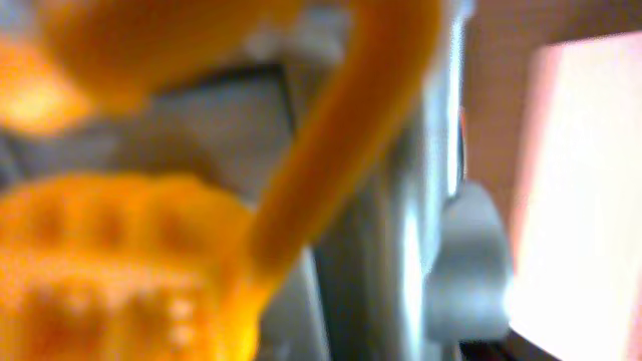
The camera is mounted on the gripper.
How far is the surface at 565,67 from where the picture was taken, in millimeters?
205 millimeters

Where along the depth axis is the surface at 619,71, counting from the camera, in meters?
0.17 meters

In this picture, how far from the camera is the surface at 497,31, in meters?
0.21 meters

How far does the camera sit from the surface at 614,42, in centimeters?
17 centimeters

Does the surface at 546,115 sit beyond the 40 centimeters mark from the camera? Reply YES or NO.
NO

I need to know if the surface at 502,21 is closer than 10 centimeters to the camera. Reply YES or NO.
NO

